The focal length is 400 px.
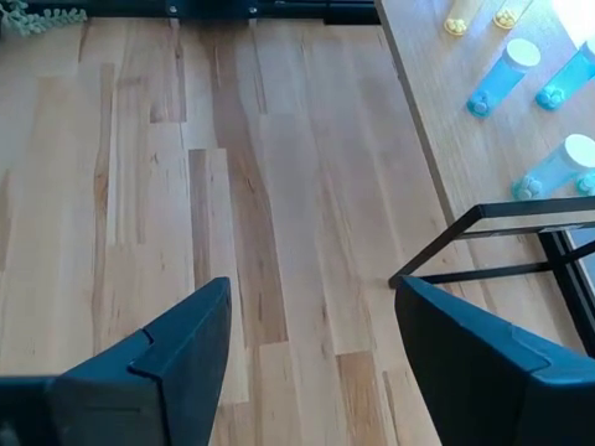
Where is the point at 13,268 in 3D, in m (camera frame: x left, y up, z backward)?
(0.278, -0.044, -0.378)

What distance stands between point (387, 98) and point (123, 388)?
0.549 m

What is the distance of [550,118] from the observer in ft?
1.203

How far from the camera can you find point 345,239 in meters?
0.449

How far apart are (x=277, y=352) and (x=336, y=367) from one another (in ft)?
0.196

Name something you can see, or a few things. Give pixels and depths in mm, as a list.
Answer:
- blue bottles [572,157]: 271 mm

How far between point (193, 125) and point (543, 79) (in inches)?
14.52

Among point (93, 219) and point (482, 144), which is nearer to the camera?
point (482, 144)

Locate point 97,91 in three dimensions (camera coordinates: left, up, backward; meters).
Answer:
(0.243, 0.160, -0.476)

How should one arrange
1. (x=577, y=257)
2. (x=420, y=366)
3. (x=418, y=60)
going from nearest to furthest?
(x=420, y=366) < (x=418, y=60) < (x=577, y=257)

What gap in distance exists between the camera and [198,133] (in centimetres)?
47.5

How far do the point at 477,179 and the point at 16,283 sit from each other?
1.404 feet

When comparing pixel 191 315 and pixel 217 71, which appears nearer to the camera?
pixel 191 315

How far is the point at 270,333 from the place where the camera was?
39.5cm

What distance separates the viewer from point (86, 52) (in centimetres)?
49.6

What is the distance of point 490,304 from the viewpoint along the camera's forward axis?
445 millimetres

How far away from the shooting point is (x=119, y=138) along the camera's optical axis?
0.455 meters

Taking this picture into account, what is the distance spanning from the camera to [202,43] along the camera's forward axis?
53.2 cm
